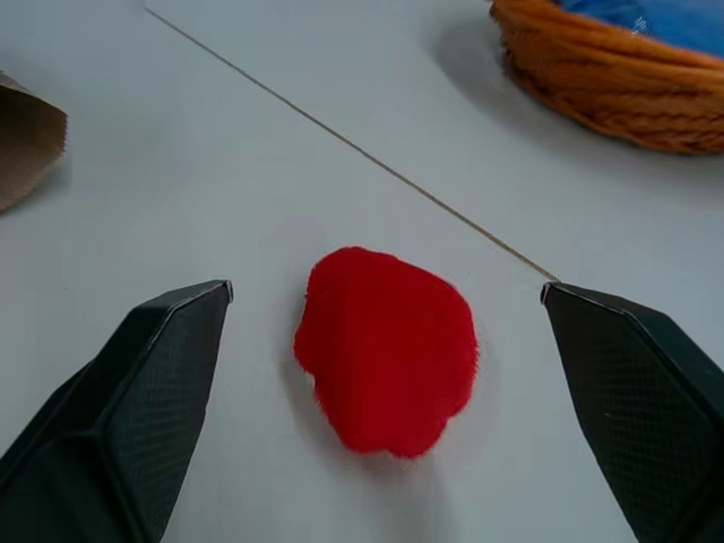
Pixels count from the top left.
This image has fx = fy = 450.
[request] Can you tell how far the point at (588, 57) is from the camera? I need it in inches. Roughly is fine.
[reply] 9
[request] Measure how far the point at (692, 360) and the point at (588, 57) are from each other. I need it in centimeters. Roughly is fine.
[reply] 22
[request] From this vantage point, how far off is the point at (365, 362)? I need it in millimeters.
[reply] 126
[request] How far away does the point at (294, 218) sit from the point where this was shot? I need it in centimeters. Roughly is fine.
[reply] 20
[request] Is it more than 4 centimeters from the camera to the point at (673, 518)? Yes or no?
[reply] Yes.
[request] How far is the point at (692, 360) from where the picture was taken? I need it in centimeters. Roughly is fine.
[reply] 6
